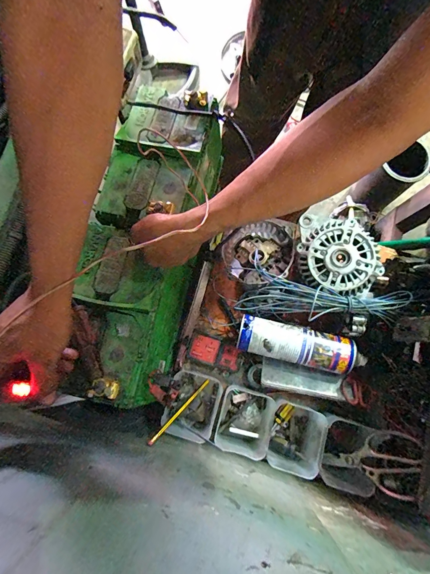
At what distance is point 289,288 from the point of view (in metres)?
0.56

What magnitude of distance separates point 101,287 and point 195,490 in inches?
13.21

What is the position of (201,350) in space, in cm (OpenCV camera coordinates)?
(-2.7, 12.5, 61.0)

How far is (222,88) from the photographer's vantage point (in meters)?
1.44

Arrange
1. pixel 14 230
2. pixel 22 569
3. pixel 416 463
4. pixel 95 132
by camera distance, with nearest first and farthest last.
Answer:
1. pixel 22 569
2. pixel 95 132
3. pixel 14 230
4. pixel 416 463

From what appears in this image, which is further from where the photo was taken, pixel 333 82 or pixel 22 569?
pixel 333 82

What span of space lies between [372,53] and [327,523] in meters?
0.68

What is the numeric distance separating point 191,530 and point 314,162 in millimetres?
362

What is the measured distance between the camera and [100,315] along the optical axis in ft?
1.66

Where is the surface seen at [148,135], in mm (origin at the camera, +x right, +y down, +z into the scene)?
(-129, -290, 599)

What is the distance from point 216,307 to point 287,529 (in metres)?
0.39

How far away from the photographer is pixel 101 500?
297 mm

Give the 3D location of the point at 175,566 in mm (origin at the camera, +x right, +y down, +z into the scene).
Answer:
(-30, 211, 235)

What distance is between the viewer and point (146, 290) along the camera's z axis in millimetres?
517

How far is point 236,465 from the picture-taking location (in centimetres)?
50.3

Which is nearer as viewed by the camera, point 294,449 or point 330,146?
point 330,146

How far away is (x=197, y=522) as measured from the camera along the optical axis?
0.30 metres

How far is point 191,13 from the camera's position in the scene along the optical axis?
3.967ft

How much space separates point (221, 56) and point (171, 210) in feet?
4.04

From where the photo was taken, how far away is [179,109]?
0.62 meters

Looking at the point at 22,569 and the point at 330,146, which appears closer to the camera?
the point at 22,569

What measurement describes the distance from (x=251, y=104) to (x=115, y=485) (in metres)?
0.77

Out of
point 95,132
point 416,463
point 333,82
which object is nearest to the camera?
point 95,132
